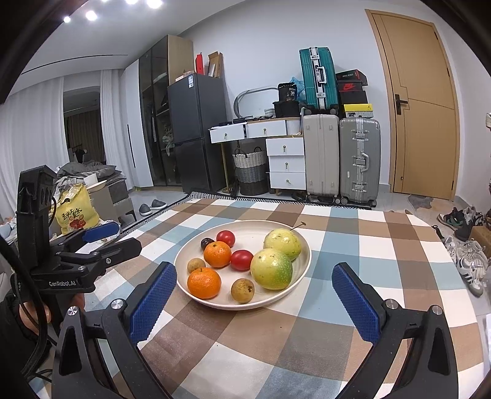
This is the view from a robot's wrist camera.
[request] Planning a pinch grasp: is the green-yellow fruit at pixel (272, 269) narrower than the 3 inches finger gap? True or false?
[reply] True.
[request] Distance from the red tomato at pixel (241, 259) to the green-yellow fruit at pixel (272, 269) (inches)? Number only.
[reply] 2.4
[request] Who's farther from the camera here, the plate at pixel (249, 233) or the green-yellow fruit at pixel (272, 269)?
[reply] plate
